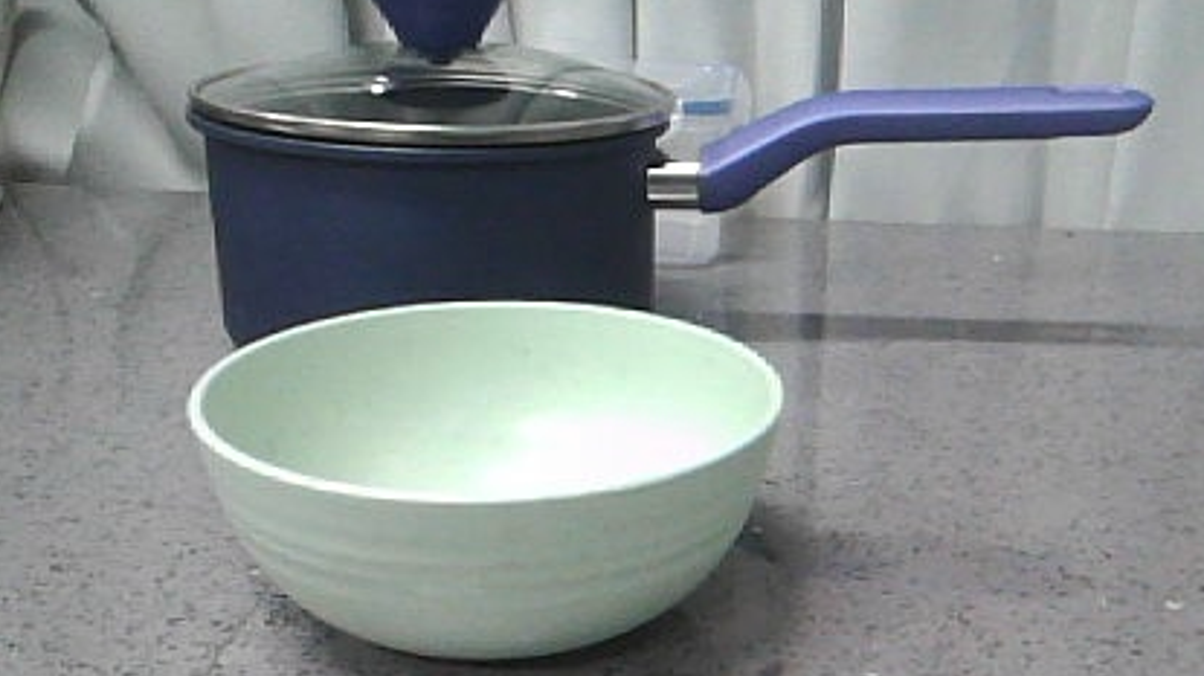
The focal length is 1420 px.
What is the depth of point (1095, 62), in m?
0.70
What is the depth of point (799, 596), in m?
0.35
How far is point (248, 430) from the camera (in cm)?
32.9
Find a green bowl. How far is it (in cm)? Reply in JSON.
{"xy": [619, 454], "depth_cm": 38.4}
